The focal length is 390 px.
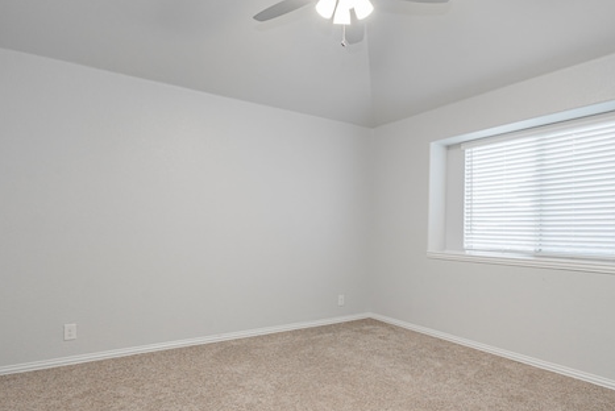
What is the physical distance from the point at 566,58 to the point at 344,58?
6.06 feet

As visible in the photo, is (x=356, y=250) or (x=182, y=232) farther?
(x=356, y=250)

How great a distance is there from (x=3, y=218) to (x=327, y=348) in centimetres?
280

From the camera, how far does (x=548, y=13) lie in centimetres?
268

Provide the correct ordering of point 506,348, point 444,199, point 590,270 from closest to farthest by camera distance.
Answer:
1. point 590,270
2. point 506,348
3. point 444,199

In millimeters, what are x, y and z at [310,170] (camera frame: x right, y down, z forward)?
(37, -386, 4460)

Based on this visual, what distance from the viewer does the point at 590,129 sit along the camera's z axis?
3.11 m

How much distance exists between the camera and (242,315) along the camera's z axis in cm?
394

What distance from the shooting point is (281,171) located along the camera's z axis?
4266 mm

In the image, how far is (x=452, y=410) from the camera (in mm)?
2295

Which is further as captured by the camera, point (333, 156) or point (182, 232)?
point (333, 156)

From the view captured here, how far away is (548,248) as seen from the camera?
3.36 meters

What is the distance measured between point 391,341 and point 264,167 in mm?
2204

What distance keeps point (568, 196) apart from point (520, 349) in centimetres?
136

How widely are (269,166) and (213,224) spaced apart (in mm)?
862

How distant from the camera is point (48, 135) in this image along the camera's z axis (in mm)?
3158

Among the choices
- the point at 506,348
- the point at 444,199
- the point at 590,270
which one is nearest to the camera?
the point at 590,270

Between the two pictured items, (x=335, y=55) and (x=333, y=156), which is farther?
(x=333, y=156)

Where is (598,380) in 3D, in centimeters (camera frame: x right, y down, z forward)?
(212, 127, 267)

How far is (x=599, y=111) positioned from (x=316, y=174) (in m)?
2.66

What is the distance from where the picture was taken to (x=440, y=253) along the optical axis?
396 centimetres

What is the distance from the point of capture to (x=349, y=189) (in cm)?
475

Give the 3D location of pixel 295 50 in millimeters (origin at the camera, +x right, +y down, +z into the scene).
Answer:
(-100, -1385, 3621)
